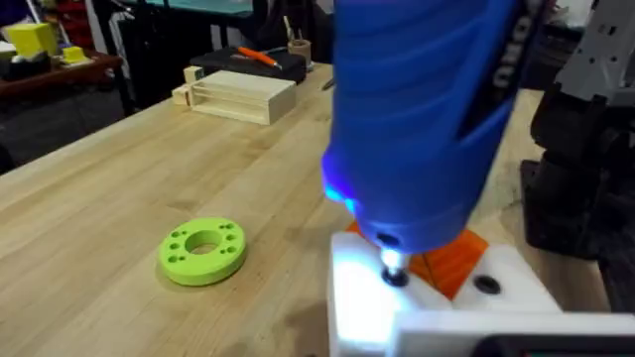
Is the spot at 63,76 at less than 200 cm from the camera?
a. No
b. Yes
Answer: b
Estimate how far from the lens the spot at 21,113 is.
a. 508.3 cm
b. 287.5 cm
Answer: b
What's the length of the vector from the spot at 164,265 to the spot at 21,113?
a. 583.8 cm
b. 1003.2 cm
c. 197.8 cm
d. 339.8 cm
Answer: d
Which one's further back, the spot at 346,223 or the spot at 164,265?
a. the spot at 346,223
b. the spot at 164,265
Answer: a
